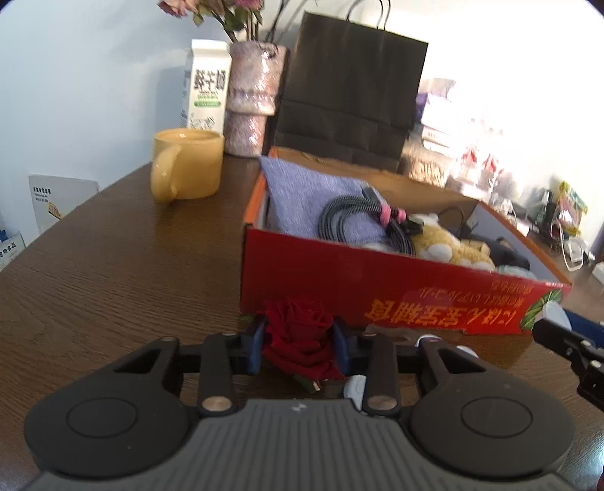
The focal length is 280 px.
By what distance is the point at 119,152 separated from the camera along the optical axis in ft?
2.114

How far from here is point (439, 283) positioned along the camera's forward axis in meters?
0.172

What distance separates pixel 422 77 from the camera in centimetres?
51.3

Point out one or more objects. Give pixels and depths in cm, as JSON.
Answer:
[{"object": "yellow mug", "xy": [187, 166], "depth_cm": 30.8}]

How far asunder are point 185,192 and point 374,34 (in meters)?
0.453

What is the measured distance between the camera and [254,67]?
43.6cm

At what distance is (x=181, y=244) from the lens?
251 mm

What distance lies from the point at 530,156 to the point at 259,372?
0.882 m

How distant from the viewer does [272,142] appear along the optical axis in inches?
22.27

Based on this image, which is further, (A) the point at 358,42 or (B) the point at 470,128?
(B) the point at 470,128

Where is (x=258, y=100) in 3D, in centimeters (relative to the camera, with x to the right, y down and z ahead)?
(-7.8, -28.7, 47.6)

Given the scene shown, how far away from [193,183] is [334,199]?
18.8cm

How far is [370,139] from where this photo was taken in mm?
508

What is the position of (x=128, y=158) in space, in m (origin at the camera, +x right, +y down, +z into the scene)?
(-0.482, -0.262, 0.655)

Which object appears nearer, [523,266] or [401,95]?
[523,266]

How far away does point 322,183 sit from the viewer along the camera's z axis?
0.270 metres

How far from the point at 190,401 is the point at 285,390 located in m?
0.055

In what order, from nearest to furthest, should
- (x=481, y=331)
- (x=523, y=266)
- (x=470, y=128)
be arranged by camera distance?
(x=481, y=331)
(x=523, y=266)
(x=470, y=128)
